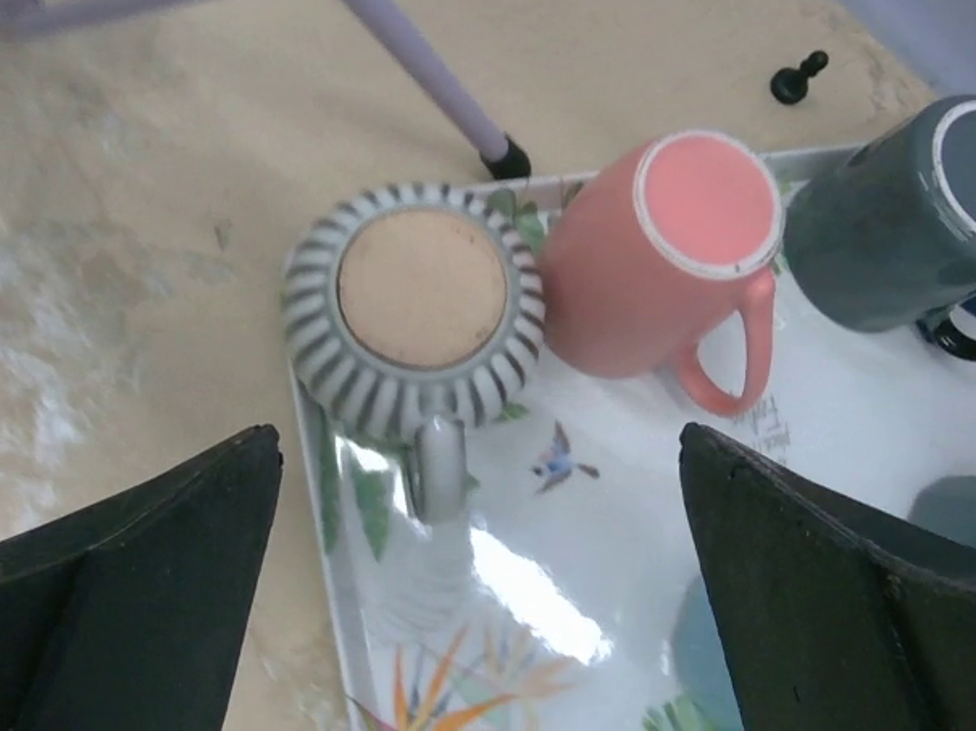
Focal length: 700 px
Input: Moving the ribbed grey-and-white ceramic mug at (412, 307) toward the pink mug at (663, 239): is that a move to the left or to the right in this view?
Output: Right.
Input: From this view, does the ribbed grey-and-white ceramic mug at (412, 307) appear wider than 200 mm?
Output: No.
